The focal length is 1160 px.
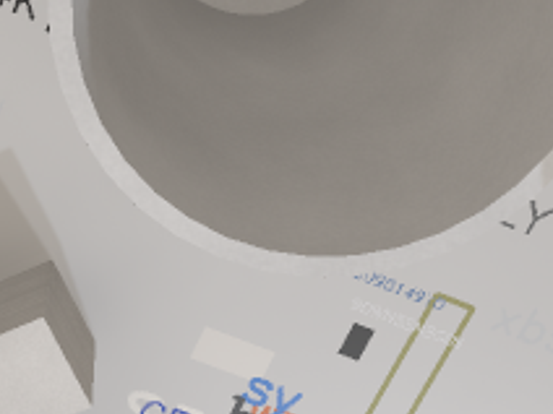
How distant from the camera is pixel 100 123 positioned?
0.146 metres

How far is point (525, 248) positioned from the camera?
28.4 centimetres

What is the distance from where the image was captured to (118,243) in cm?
27.2

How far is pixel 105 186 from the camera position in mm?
266

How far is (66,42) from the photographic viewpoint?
0.142m

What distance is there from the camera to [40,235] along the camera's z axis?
269mm

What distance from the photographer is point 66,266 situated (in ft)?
0.893

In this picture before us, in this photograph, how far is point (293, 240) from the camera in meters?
0.159

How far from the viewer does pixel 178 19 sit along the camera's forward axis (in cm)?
22.6
